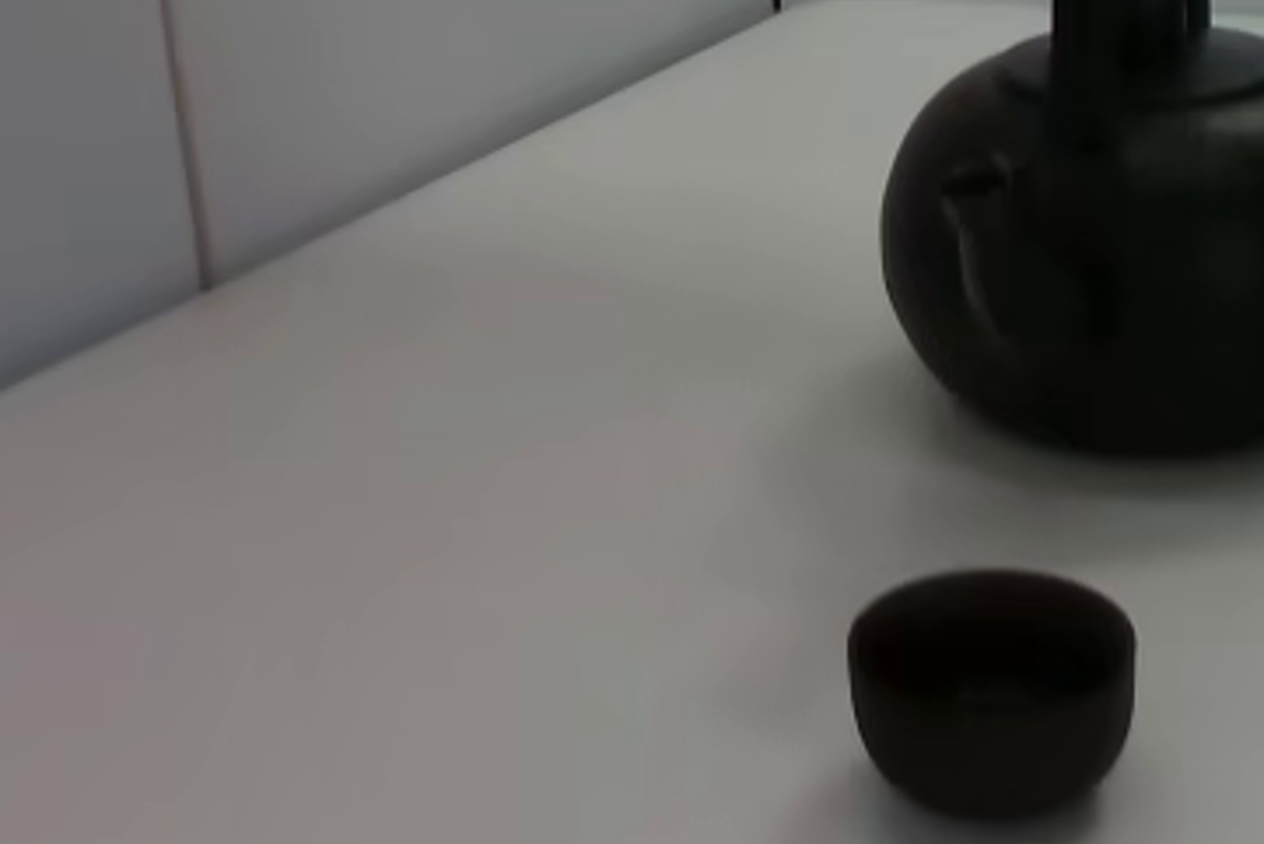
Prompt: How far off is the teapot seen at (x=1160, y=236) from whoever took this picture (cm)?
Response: About 47 centimeters.

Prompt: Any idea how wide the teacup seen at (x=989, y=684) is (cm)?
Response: About 5 centimeters.

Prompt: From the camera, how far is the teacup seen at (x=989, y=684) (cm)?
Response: About 39 centimeters.

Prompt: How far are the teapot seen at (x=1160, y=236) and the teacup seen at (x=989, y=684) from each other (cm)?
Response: About 12 centimeters.

